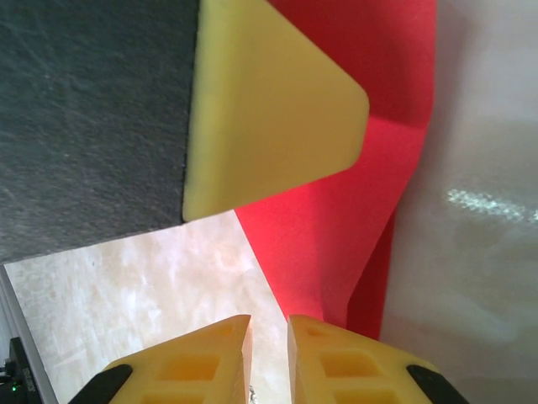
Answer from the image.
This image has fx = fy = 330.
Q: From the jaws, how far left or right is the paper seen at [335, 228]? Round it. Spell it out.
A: two centimetres to the right
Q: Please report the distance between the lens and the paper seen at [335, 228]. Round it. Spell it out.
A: ten centimetres
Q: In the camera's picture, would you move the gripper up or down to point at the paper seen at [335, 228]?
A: up
